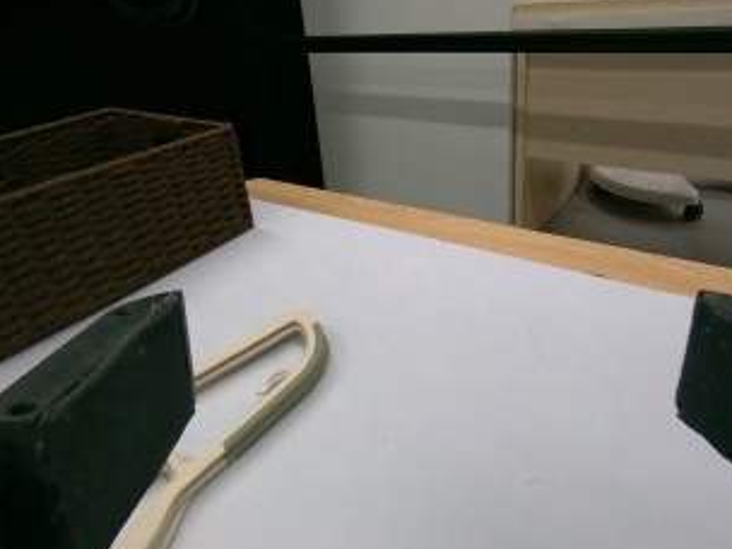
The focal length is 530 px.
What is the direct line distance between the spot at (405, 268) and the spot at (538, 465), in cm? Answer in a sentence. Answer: Taking depth into account, the spot at (405, 268) and the spot at (538, 465) are 24.0 cm apart.
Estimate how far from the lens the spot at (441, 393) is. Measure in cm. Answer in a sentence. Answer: From where the picture was taken, the spot at (441, 393) is about 34.3 cm away.
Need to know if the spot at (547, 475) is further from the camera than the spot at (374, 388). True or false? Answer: false
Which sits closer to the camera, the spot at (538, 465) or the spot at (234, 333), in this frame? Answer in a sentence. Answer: The nearer to the camera, of the spot at (538, 465) and the spot at (234, 333), is the spot at (538, 465).
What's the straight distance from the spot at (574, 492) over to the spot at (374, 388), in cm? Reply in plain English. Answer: Straight-line distance, the spot at (574, 492) to the spot at (374, 388): 14.0 cm.
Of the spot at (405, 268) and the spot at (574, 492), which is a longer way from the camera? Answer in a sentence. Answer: In this photo, of the spot at (405, 268) and the spot at (574, 492), the more distant one is the spot at (405, 268).
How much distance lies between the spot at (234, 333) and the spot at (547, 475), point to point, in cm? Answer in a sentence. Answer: The Euclidean distance from the spot at (234, 333) to the spot at (547, 475) measures 26.4 cm.
